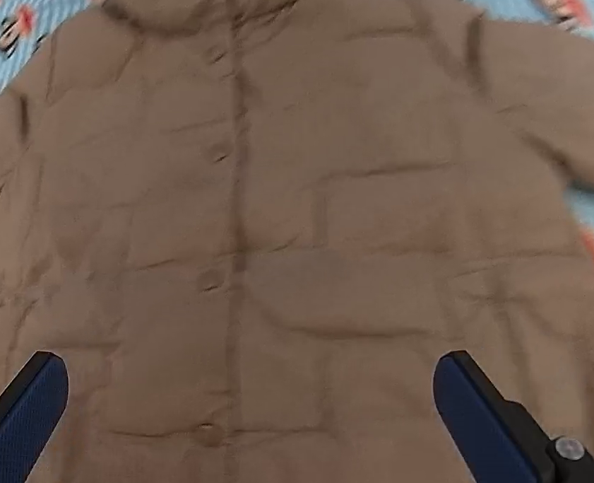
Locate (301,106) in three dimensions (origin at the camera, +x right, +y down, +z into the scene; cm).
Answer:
(0.5, -10.5, 32.8)

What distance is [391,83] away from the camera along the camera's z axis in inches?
12.57

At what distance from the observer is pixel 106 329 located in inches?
11.14

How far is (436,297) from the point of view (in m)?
0.270

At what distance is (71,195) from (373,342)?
269mm

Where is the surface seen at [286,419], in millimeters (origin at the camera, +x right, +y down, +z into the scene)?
(-5, 108, 250)

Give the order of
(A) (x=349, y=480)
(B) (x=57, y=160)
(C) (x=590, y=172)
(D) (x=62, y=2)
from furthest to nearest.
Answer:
(D) (x=62, y=2) > (B) (x=57, y=160) > (C) (x=590, y=172) > (A) (x=349, y=480)

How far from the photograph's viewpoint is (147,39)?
362 mm

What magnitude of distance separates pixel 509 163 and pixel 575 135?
2.86 inches

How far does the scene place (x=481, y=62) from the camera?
31.2 cm

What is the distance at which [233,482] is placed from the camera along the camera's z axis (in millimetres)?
237

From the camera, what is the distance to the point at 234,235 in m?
0.302

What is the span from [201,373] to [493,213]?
22.4 centimetres

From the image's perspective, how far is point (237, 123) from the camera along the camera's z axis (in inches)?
13.06

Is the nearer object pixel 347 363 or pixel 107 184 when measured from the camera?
pixel 347 363

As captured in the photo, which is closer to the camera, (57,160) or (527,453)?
(527,453)

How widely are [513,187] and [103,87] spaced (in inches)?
14.19

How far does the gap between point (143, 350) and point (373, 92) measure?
0.254 meters

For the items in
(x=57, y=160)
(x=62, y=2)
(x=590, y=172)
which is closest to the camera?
(x=590, y=172)

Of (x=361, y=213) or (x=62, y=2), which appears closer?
(x=361, y=213)

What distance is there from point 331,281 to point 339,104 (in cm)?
13.8

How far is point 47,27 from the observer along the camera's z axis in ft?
1.356

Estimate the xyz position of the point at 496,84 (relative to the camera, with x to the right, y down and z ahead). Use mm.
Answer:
(163, -123, 305)
